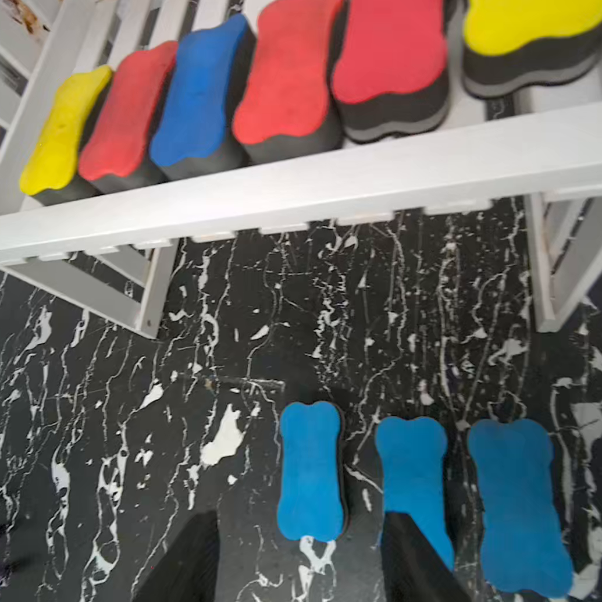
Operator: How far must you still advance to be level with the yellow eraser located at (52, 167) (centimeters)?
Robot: Roughly 12.8 cm.
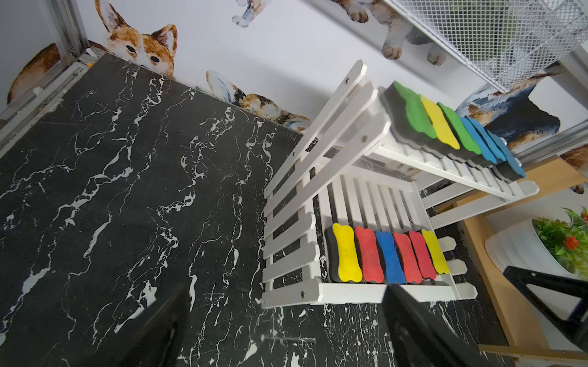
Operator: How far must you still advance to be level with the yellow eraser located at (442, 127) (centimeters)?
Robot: Roughly 14.6 cm.
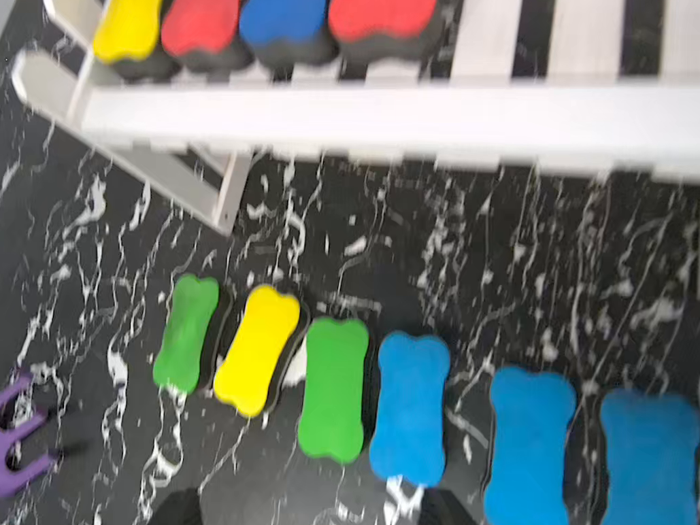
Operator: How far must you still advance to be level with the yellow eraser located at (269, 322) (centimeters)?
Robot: Roughly 17.8 cm.
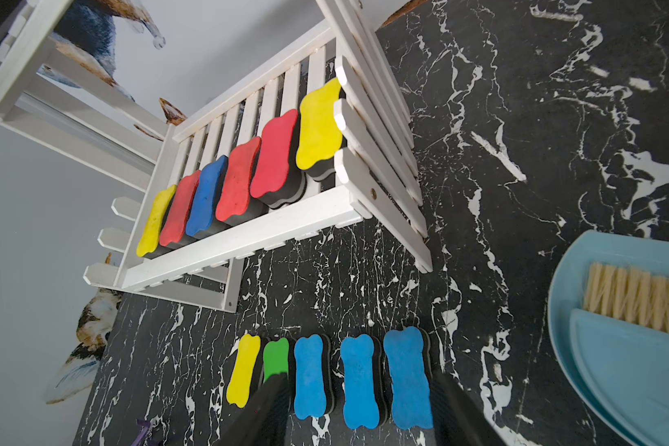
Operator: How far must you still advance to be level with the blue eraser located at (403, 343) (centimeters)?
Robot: Roughly 11.3 cm.
